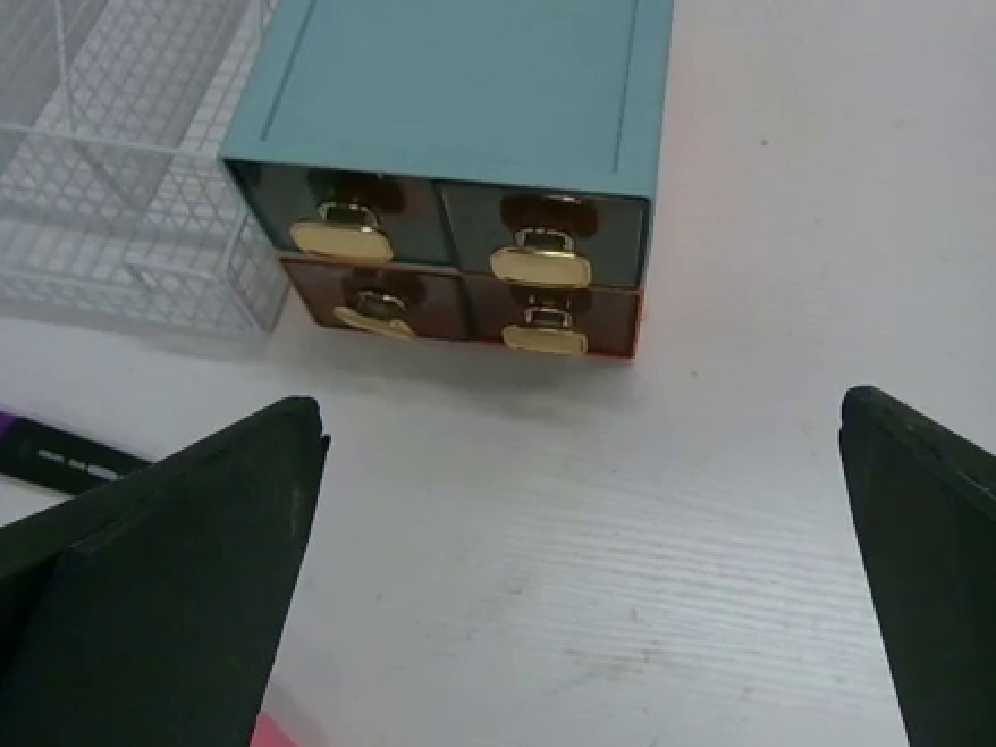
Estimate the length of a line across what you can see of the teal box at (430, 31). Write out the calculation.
Actual size ~ 15.9 cm
Opposite edges: (276, 17), (667, 54)
Size in pixels = sqrt((667 - 276)**2 + (54 - 17)**2) = 393 px
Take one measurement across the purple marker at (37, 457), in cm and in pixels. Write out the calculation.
Actual size ~ 2.5 cm
Opposite edges: (29, 481), (48, 428)
Size in pixels = sqrt((48 - 29)**2 + (481 - 428)**2) = 56 px
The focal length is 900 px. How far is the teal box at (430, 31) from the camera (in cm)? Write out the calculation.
Distance from the camera = focal length * actual size / size in pixels = 900 * 15.9 / 393 = 36.4 cm
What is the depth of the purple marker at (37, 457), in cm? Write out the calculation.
Distance from the camera = focal length * actual size / size in pixels = 900 * 2.5 / 56 = 40.2 cm
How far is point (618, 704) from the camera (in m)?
0.378
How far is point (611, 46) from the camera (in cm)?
36.1
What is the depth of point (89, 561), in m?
0.083
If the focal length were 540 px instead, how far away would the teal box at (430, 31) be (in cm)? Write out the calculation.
Distance from the camera = focal length * actual size / size in pixels = 540 * 15.9 / 393 = 21.8 cm
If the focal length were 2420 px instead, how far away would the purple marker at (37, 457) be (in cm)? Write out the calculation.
Distance from the camera = focal length * actual size / size in pixels = 2420 * 2.5 / 56 = 108.0 cm
